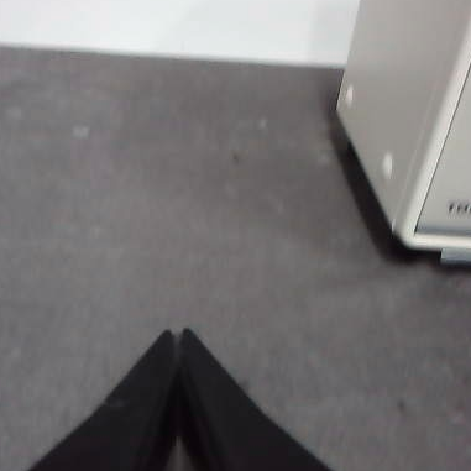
which way to nudge the arm for the cream Toshiba oven, left or right
Return JSON. Answer: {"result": "right"}
what's the forward distance to the cream Toshiba oven from the fingertips along the approach axis
Use inches. Return JSON. Answer: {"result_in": 7.4}
In the tool frame, what's the up-or-down component of the offset to the cream Toshiba oven from the tool axis (inches)? Return JSON. Count down as positive. Answer: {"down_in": -0.8}
